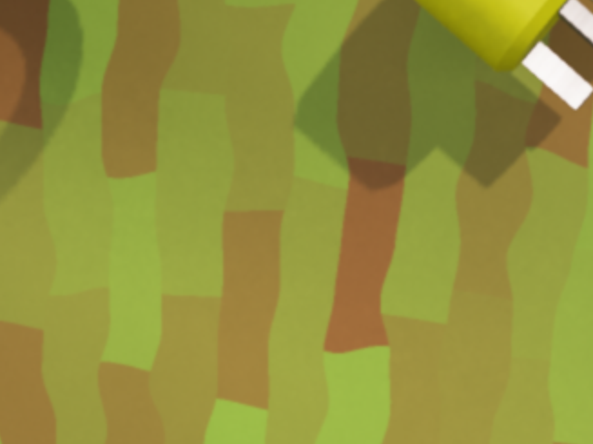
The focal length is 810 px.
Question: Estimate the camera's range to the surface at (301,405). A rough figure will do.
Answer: ~23 centimeters

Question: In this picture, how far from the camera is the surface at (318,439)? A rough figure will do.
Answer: ~23 centimeters

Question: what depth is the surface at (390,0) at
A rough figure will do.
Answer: ~21 centimeters

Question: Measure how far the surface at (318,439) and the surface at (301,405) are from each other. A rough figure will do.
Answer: ~1 centimeter

